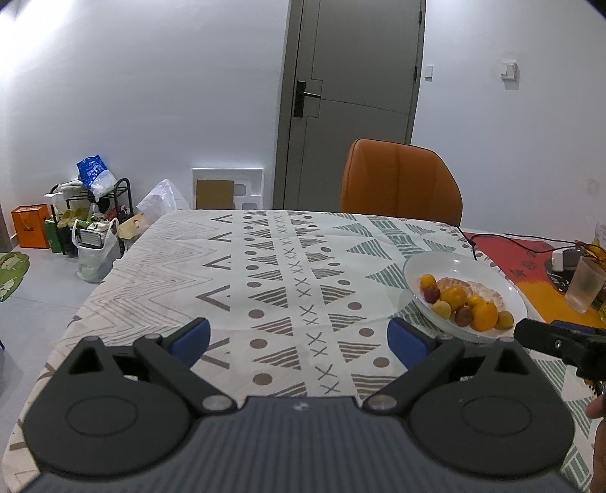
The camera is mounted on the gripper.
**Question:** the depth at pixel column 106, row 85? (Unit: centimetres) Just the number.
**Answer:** 126.3

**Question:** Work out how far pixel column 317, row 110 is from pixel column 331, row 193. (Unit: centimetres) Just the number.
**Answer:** 56.2

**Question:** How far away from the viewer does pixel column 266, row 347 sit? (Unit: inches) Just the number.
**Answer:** 11.2

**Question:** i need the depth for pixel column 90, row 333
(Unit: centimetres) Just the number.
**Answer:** 24.9

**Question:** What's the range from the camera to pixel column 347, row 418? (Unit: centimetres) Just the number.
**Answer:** 5.4

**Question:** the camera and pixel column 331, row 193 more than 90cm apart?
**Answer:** Yes

